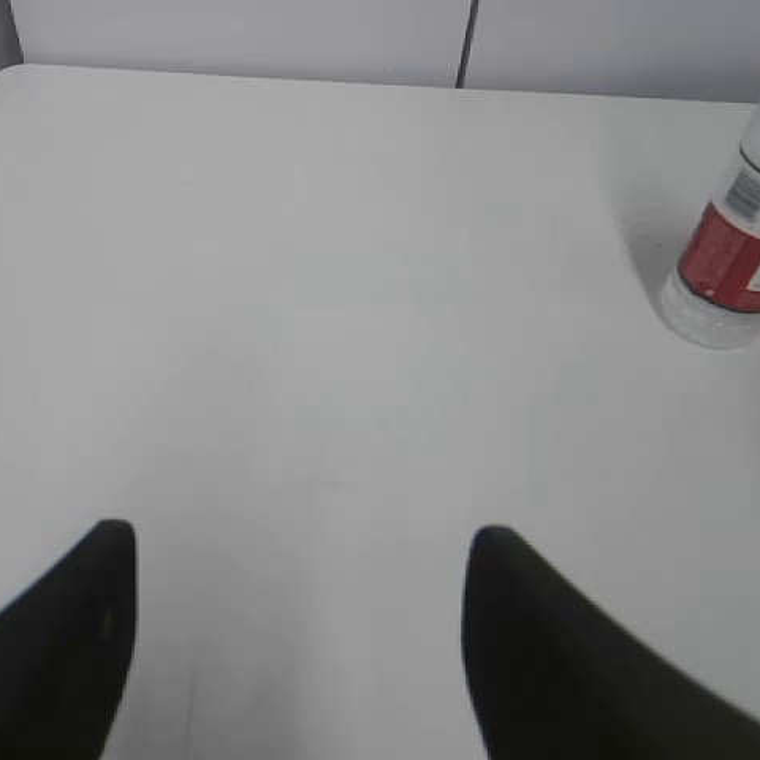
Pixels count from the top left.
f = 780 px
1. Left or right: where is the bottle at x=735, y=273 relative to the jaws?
Right
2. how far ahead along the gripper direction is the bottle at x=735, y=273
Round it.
Around 11 inches
